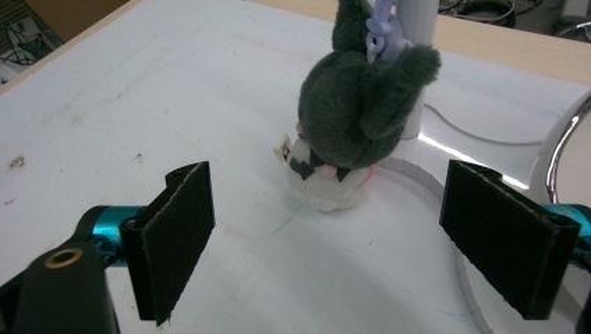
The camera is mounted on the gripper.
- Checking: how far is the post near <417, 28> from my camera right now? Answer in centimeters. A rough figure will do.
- 15 cm.
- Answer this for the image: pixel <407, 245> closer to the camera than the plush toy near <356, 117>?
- No.
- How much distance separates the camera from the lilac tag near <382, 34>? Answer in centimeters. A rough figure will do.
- 14 cm.
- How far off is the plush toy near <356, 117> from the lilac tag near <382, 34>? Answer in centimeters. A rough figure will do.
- 4 cm.
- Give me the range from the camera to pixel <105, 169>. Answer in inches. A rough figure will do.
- 11 in.
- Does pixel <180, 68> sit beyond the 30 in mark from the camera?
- No.
